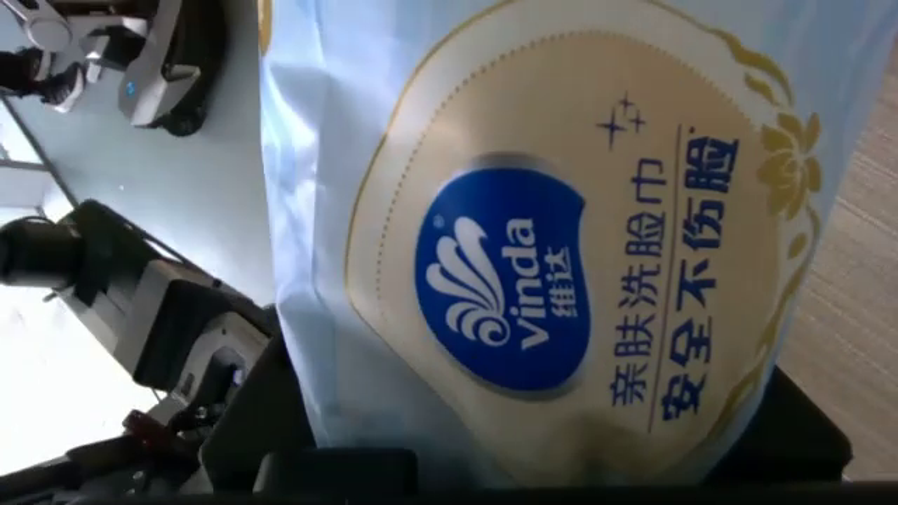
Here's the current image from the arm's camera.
Q1. Does the blue logo near (500, 286) surpass 1 cm in width?
Options: No | Yes
A1. Yes

Q2. Give me a length estimate for the blue logo near (500, 286).
Options: 1.9 cm | 3.2 cm
A2. 3.2 cm

Q3. Give the depth of the blue logo near (500, 286) relative to the camera.
Options: 3.5 cm | 1.9 cm | 6.3 cm | 1.1 cm
A3. 6.3 cm

